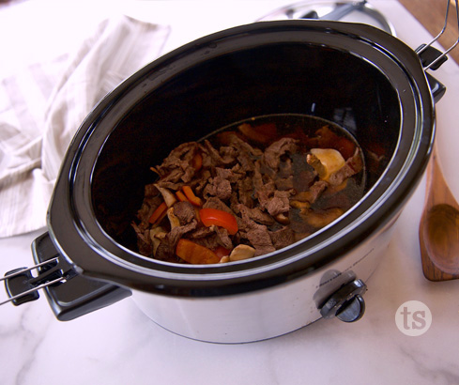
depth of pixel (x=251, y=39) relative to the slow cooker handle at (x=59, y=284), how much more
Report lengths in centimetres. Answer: ~13 cm
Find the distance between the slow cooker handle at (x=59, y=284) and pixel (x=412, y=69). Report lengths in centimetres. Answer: ~37 cm
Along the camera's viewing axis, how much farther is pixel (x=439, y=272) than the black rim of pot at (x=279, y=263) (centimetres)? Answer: ~15 cm
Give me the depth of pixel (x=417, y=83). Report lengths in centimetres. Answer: ~61 cm
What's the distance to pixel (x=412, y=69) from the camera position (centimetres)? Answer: ~62 cm
